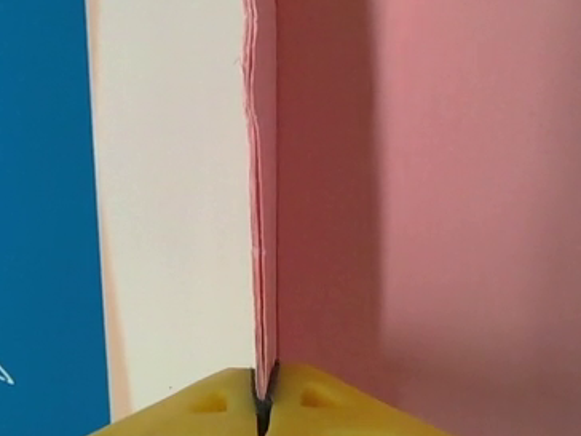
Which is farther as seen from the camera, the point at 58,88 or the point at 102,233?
the point at 102,233

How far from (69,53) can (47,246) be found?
0.394 feet

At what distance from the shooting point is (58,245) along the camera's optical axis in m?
0.39

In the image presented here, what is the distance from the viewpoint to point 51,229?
1.256 ft

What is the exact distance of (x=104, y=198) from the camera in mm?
387

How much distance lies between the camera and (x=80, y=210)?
1.263ft

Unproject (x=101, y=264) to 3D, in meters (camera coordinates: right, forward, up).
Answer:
(-0.121, 0.399, -0.029)

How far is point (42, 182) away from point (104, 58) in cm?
8.5

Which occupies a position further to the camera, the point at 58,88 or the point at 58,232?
the point at 58,232

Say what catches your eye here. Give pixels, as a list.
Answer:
- broad panel (543, 186)
- upright wall (259, 106)

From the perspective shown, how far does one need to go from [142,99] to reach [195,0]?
6.8 centimetres

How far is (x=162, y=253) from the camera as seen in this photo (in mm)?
408

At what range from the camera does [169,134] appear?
1.271 feet

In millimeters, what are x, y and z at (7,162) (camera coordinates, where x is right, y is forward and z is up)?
(-169, 363, 33)

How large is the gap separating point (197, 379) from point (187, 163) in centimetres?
15.3

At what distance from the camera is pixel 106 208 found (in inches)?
15.32

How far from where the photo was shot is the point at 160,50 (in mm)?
371

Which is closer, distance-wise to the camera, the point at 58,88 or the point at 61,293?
the point at 58,88
